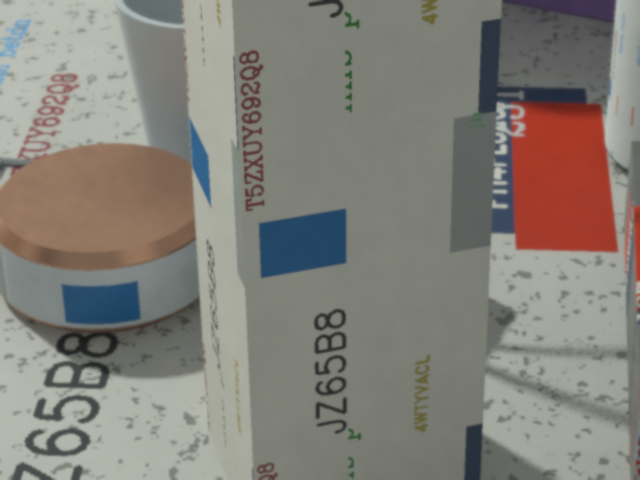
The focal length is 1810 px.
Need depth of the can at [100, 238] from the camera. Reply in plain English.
642 mm.
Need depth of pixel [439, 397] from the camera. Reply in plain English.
541 mm.
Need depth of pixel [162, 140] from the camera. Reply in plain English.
729 mm.
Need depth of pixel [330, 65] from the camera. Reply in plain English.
469 mm.
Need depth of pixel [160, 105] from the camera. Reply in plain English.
716 mm.
